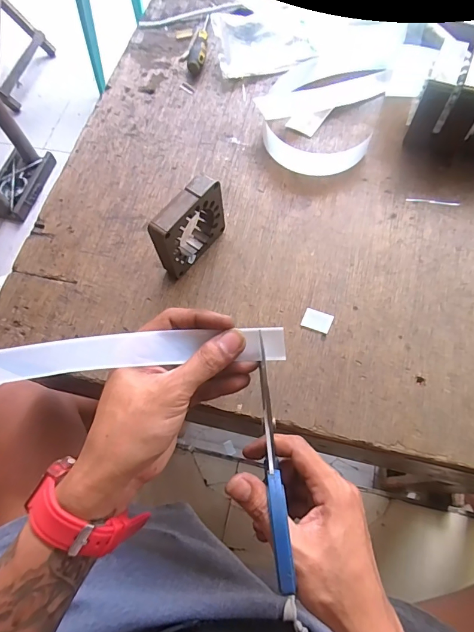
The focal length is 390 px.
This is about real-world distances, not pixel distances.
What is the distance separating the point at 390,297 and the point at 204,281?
177mm

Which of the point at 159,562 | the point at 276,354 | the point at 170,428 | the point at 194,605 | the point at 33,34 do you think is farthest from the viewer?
the point at 33,34

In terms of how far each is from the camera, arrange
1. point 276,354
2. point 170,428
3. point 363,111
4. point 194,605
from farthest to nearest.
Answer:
point 363,111, point 194,605, point 276,354, point 170,428

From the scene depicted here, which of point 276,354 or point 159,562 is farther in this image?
point 159,562

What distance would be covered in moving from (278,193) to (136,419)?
28.1 centimetres

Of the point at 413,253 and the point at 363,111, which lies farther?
the point at 363,111

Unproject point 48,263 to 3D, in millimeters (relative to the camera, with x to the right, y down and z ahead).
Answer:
(-192, -54, 395)

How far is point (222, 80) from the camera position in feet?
1.597

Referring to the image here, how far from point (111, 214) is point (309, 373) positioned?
0.869ft

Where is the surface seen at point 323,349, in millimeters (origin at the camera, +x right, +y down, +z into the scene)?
(77, 30, 345)

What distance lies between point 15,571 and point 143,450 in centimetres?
10.7

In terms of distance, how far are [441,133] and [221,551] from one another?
511 mm

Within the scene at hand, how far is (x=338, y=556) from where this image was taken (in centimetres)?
25.8

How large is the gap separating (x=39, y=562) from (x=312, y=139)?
46.1 cm

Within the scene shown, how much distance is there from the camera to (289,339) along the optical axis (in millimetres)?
350

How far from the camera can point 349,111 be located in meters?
0.460

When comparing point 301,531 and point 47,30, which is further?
point 47,30

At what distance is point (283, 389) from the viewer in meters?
0.333

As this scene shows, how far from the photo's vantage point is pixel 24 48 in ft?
4.643

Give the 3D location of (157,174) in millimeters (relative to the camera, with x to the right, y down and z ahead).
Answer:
(-89, -158, 432)

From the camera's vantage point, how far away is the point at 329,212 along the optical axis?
404mm

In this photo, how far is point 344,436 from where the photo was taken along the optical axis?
0.315 metres

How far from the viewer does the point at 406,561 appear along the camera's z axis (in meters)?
0.698
